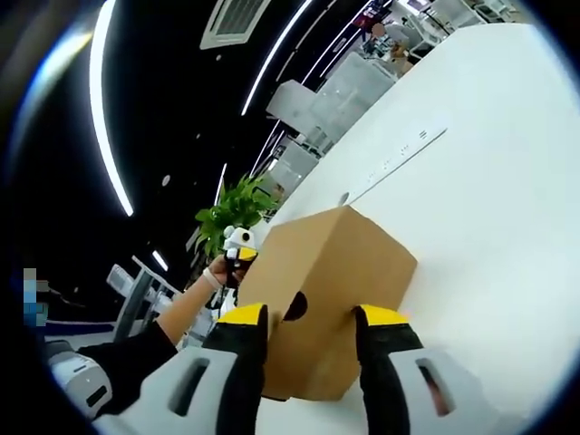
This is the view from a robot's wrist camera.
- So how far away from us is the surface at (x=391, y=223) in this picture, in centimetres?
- ~21 cm
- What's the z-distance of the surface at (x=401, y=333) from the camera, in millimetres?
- ~72 mm
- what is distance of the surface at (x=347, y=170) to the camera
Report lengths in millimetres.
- ~482 mm
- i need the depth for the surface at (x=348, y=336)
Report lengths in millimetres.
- ~114 mm
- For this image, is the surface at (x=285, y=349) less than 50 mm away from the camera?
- No
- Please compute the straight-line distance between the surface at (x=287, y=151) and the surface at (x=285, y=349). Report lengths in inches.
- ~71 in
